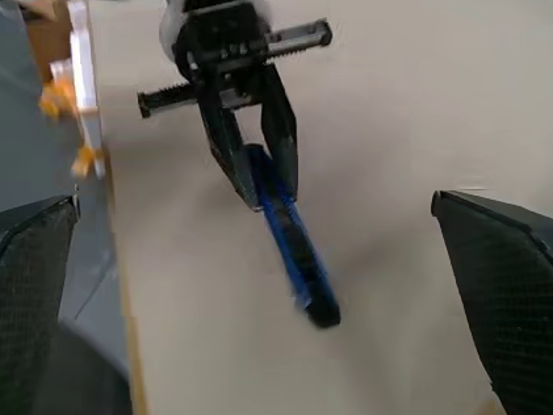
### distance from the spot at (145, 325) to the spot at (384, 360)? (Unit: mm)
I get 101 mm.

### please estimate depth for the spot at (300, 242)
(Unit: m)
Close to 0.238 m.

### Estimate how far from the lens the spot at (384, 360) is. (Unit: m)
Its depth is about 0.216 m.

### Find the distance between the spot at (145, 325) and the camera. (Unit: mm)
Somewhere near 227 mm.

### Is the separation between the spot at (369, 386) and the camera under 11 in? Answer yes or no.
yes

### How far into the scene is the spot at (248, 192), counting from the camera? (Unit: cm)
Its depth is about 24.9 cm.

